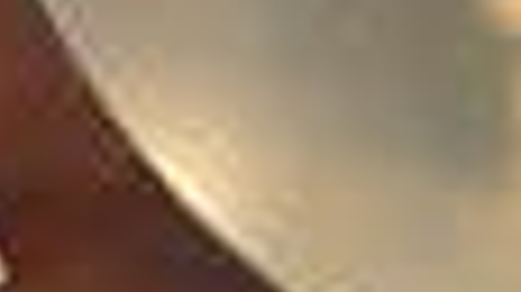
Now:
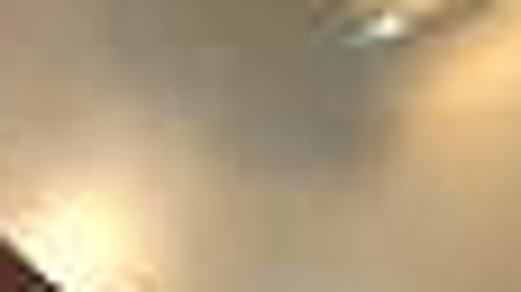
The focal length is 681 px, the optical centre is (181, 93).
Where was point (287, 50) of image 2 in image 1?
out of view
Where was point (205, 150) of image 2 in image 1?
[332, 82]
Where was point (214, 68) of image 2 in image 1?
[353, 5]
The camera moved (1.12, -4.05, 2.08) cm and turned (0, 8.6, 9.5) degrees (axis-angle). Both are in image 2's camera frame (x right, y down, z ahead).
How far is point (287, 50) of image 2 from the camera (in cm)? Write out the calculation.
In image 1: out of view, so can't triangulate
Depth: about 30.8 cm
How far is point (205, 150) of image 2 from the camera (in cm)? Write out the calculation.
In image 1: (332, 82)
Lens distortion: small
Corrected for the turn = (332, 82) rotated by (0, -8.6, -9.5) degrees = (224, 66)
Shift in y = 66 - 150 = -84 px
Pixels from centre = 66 - 93 = -27 px
Depth = (focal length * move down - pixels from centre * move ahead) / shift = (681 * (-4.05) - (-27) * 2.08) / (-84) = (-2758.05 - (-56.16)) / (-84) = -2701.89 / (-84) = 32.2 cm
